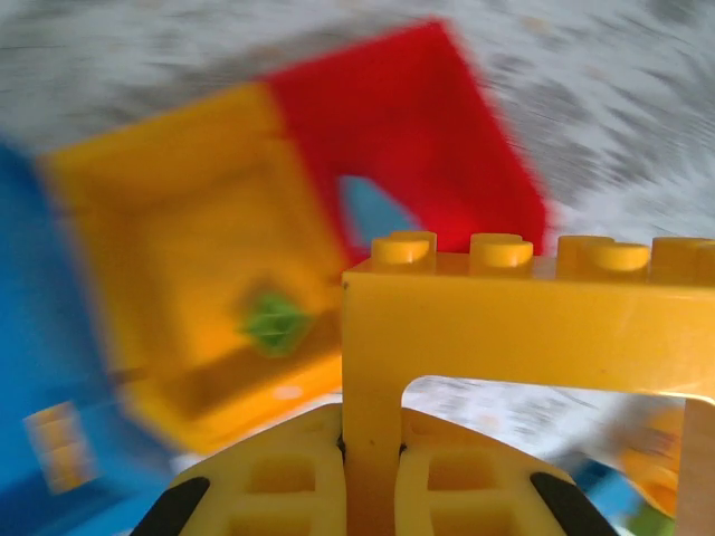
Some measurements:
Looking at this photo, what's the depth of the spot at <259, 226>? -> I'd estimate 11.9 in.
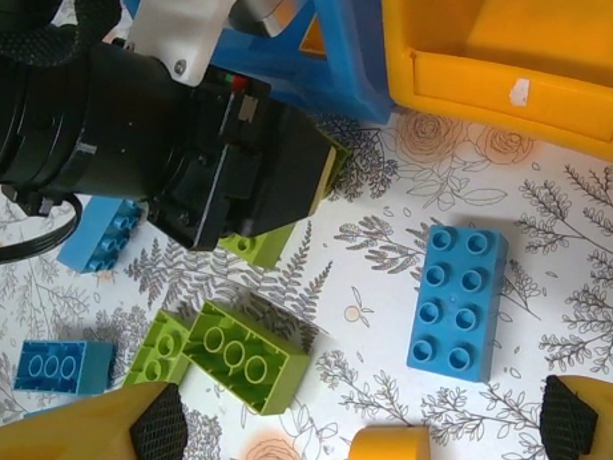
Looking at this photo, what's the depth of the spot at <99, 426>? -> I'd estimate 3.1 in.
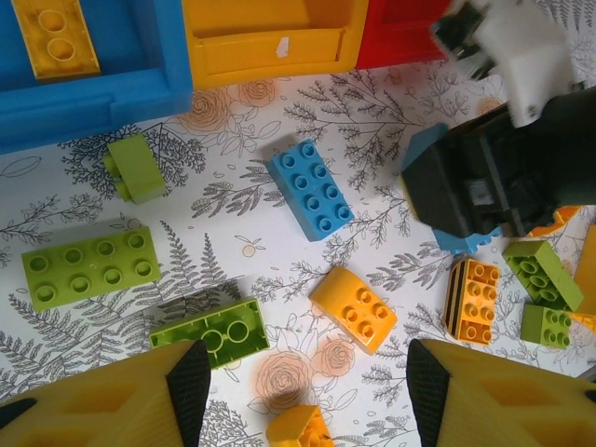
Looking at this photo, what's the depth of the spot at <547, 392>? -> I'd estimate 2.5 in.
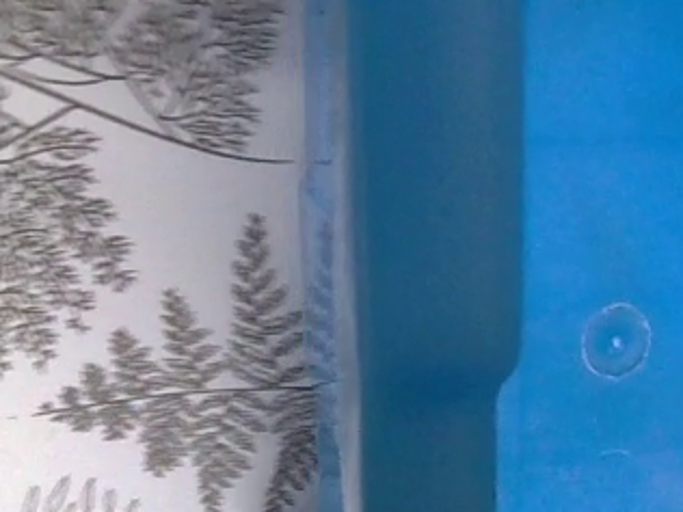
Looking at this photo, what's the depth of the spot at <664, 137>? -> I'd estimate 6.5 in.
